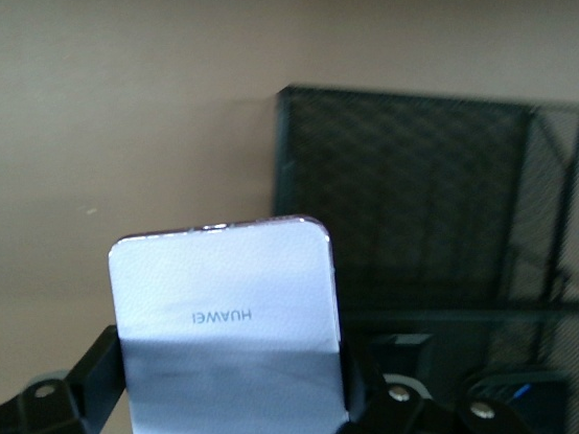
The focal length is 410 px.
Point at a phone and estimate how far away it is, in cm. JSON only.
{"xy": [223, 287], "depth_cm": 13.2}
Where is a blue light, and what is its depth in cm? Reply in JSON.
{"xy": [519, 390], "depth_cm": 30.4}
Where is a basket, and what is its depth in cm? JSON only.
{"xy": [399, 193], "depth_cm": 38.5}
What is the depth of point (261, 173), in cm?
37.3
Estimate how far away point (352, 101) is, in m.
0.363
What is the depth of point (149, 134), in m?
0.360
